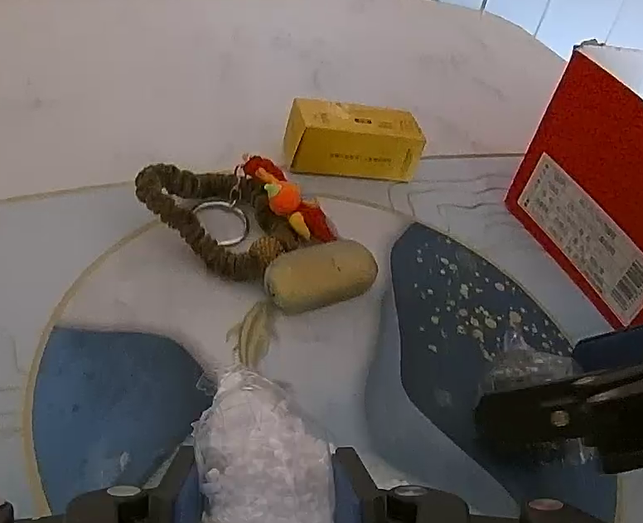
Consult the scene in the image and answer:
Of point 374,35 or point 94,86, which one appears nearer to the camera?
point 94,86

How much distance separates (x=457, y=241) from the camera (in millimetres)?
323

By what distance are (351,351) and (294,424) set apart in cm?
9.7

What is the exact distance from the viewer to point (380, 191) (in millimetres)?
335

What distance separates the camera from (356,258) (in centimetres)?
27.0

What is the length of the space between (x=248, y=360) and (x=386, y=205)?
0.433 ft

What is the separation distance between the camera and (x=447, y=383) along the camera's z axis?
252 mm

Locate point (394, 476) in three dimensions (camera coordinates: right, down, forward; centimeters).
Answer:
(2.7, 7.7, 21.4)

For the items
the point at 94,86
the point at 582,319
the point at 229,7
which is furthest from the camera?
the point at 229,7

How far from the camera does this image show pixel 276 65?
0.418 metres

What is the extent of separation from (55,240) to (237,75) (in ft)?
0.631

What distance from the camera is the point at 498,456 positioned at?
231 millimetres

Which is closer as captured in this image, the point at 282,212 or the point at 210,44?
the point at 282,212

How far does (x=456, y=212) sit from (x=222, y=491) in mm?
240

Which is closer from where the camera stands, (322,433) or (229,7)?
(322,433)

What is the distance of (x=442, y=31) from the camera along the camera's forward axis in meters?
0.560

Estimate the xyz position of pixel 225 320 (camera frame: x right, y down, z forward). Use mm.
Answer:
(-38, 24, 246)

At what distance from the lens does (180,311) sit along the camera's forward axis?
243 millimetres

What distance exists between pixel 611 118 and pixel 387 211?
12.9 centimetres

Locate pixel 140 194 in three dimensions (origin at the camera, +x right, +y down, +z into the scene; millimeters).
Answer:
(-78, -30, 259)

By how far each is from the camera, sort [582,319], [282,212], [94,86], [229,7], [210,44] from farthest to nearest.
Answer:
[229,7] > [210,44] > [94,86] > [582,319] > [282,212]

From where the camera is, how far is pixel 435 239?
319 millimetres

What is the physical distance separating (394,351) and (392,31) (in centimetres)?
36.2
